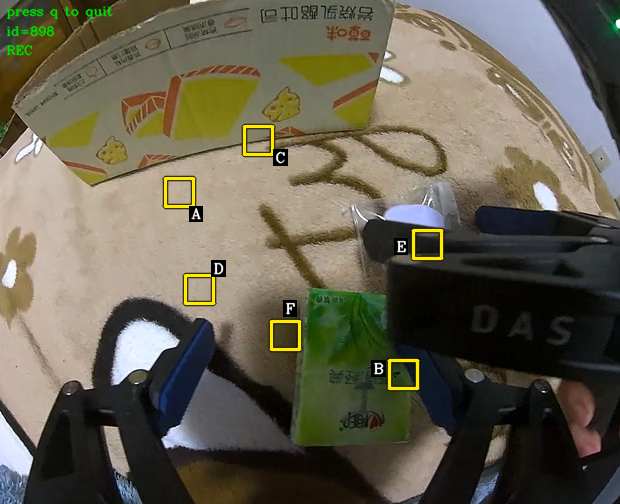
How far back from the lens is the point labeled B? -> Approximately 4.0 inches.
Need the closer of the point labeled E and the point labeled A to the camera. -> The point labeled E is in front.
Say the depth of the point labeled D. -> About 5.7 inches.
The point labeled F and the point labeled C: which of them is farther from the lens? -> The point labeled C is further away.
